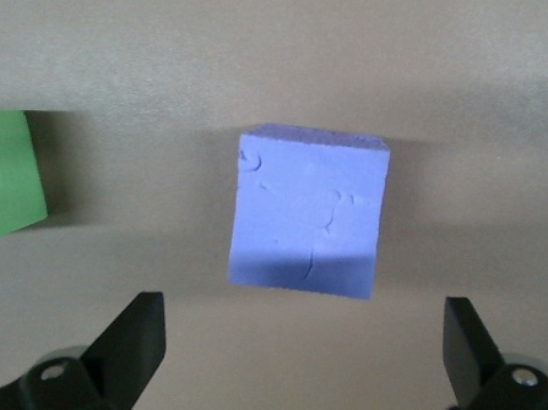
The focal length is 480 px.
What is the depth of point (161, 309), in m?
0.149
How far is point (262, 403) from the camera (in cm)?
26.1
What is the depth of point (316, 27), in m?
0.242
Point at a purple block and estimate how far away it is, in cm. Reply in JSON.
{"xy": [310, 184], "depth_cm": 19.4}
